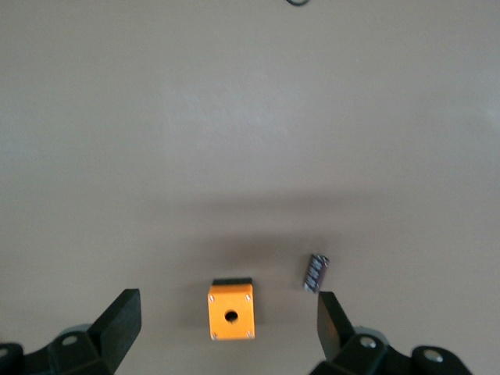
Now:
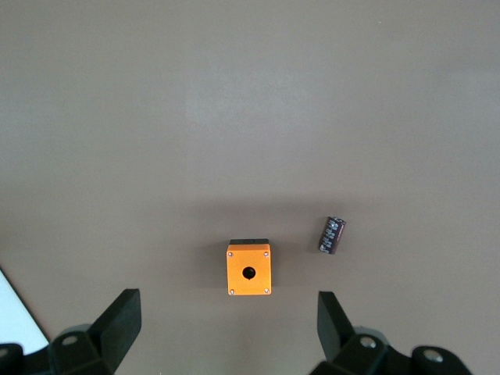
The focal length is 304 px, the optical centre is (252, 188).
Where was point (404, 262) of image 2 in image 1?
[389, 298]
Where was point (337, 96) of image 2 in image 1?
[316, 134]
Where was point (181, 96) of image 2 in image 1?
[159, 137]
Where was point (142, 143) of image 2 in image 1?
[120, 184]
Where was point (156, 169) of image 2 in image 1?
[135, 211]
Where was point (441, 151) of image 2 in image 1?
[422, 186]
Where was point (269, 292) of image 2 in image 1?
[252, 336]
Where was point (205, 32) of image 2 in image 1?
[181, 73]
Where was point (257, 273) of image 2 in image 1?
[239, 317]
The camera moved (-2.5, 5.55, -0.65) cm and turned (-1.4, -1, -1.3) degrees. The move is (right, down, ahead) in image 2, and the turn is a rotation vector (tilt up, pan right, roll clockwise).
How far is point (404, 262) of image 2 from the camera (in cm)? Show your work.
Match in image 1: (389, 298)
Lens distortion: small
With the camera's turn undone = (389, 298) rotated by (1.4, 1, 1.3) degrees = (392, 294)
Shift in y = 294 - 262 = 32 px
Pixels from centre = 294 - 188 = 106 px
Depth = (focal length · move down - pixels from centre · move ahead) / shift = (304 · 5.55 - 106 · (-0.65)) / 32 = (1687.2 - (-68.9)) / 32 = 1756.1 / 32 = 54.9 cm
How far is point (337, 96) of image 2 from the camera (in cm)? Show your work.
Match in image 1: (316, 134)
Lens distortion: small
With the camera's turn undone = (316, 134) rotated by (1.4, 1, 1.3) degrees = (323, 128)
Shift in y = 128 - 96 = 32 px
Pixels from centre = 128 - 188 = -60 px
Depth = (focal length · move down - pixels from centre · move ahead) / shift = (304 · 5.55 - (-60) · (-0.65)) / 32 = (1687.2 - 39) / 32 = 1648.2 / 32 = 51.5 cm
